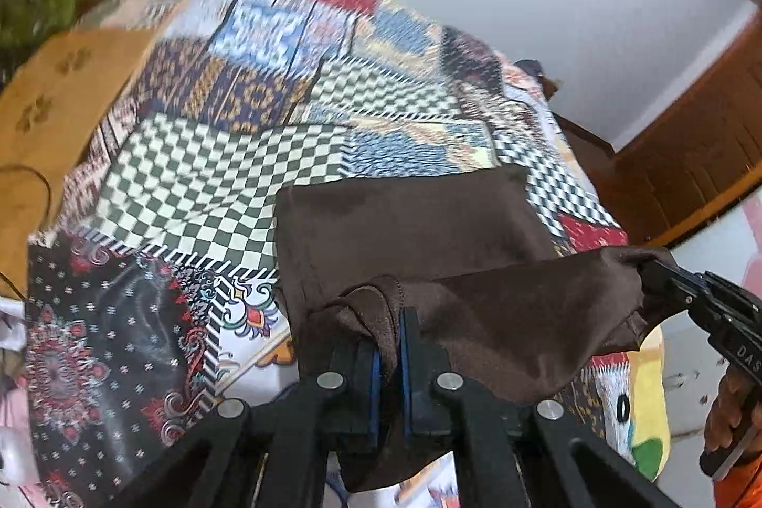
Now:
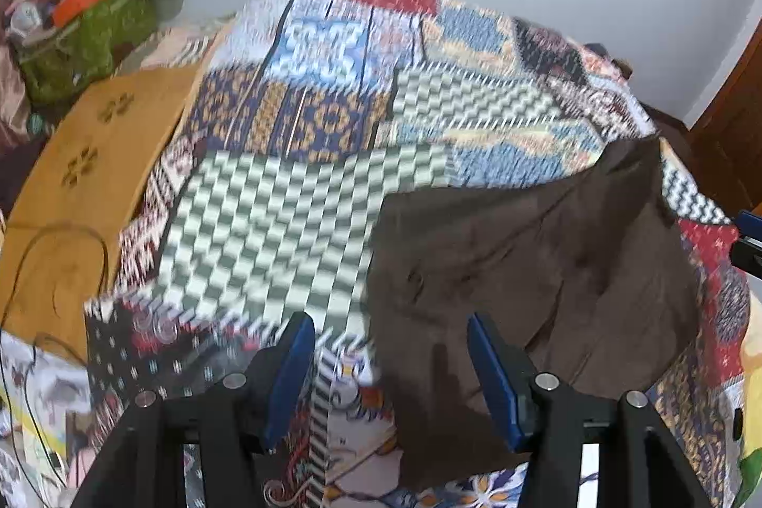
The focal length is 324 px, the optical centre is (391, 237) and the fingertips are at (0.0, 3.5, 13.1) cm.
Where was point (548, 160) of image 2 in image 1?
[434, 149]
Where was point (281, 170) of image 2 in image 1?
[208, 135]
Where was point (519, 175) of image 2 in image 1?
[402, 158]
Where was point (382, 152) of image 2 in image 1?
[293, 129]
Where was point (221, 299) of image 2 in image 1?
[146, 233]
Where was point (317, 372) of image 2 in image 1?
[214, 295]
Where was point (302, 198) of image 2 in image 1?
[222, 160]
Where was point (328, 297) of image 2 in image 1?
[230, 238]
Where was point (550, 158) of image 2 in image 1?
[437, 147]
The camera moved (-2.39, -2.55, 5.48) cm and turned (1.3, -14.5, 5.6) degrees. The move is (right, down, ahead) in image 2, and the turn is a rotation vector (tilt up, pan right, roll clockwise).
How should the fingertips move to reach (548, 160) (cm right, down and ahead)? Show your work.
Same point in image 1: (434, 149)
Lens distortion: too large to triangulate
Estimated depth ≈ 27.9 cm
Right of the camera ≈ 15.0 cm
Down from the camera ≈ -7.4 cm
Offset = (right, down, depth) - fingertips = (15.0, -7.4, 27.9) - (0.0, 3.5, 13.1) = (15.0, -10.9, 14.8) cm
Between the fingers? no
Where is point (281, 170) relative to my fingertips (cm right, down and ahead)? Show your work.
Same point in image 1: (208, 135)
Lens distortion: too large to triangulate
Estimated depth ≈ 32.0 cm
Right of the camera ≈ -11.5 cm
Down from the camera ≈ -7.1 cm
Offset = (right, down, depth) - fingertips = (-11.5, -7.1, 32.0) - (0.0, 3.5, 13.1) = (-11.5, -10.6, 18.9) cm
Between the fingers? no
